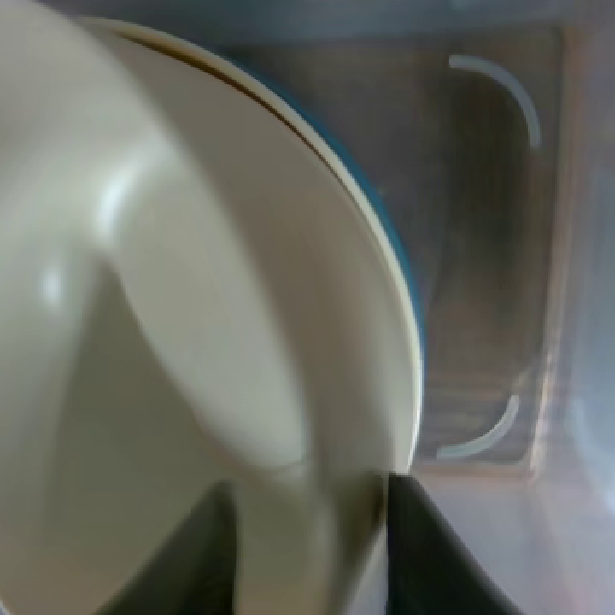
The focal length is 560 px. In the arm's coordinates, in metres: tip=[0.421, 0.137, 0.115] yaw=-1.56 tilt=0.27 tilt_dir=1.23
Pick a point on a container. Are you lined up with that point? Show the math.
Container: at (557, 159)
Going straight down, the gripper lands at: (381, 291)
Gap right in the image: about 0.055 m
Gap up in the image: about 0.050 m
Image right, in the arm's axes = (cos(yaw), sin(yaw)) = (cos(-1.56), sin(-1.56)) = (0.011, -1.000)
Image up, in the arm's axes = (-sin(yaw), cos(yaw)) = (1.000, 0.011)
Move = gap right * image right + gap up * image up = 0.055 * (0.011, -1.000) + 0.050 * (1.000, 0.011) = (0.051, -0.054) m
Goal = tip + move = (0.421, 0.137) + (0.051, -0.054) = (0.472, 0.083) m
Distance to move = sqrt(0.051^2 + (-0.054)^2) = 0.074 m
Lined up (within 0.02 m)? 0.074 >= 0.02, so no
